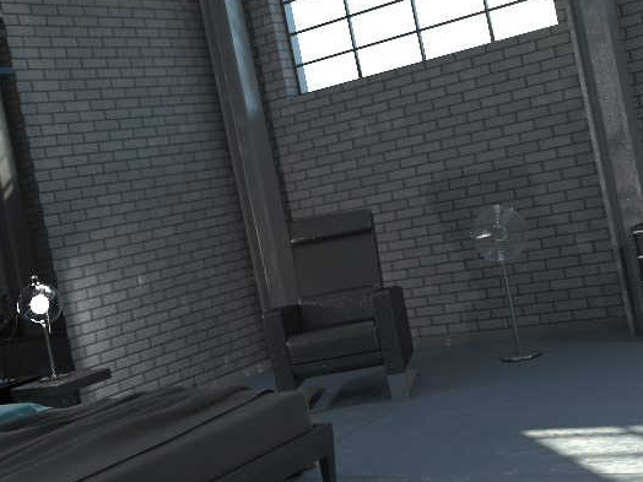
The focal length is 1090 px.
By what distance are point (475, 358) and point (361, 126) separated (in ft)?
6.44

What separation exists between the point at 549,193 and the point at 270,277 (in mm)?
2283

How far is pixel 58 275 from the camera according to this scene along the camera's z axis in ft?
22.4

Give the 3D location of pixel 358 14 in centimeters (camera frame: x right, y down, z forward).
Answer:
(28, -168, 803)

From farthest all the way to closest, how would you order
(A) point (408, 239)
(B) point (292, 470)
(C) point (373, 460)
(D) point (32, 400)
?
(A) point (408, 239) → (D) point (32, 400) → (C) point (373, 460) → (B) point (292, 470)

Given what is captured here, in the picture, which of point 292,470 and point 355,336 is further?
point 355,336

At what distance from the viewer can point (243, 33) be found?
823 centimetres

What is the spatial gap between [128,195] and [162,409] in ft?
9.80

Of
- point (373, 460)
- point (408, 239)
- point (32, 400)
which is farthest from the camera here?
point (408, 239)

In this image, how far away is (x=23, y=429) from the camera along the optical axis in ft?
15.5

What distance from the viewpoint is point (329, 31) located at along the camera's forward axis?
8214 millimetres

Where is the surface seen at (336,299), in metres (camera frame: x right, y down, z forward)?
(0.09, 0.36, 6.77)

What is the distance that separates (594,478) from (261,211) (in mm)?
4621

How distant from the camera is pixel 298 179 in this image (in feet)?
27.3

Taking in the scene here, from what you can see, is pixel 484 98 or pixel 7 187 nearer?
pixel 7 187

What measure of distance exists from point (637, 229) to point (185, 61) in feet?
11.8

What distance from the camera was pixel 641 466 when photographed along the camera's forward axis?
4.09 metres

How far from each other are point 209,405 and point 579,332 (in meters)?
3.37

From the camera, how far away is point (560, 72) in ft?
23.2

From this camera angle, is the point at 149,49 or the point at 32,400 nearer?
the point at 32,400

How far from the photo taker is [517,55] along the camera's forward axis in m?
7.20

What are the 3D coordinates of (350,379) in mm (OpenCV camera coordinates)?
(189, 911, 7198)

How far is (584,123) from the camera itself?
276 inches
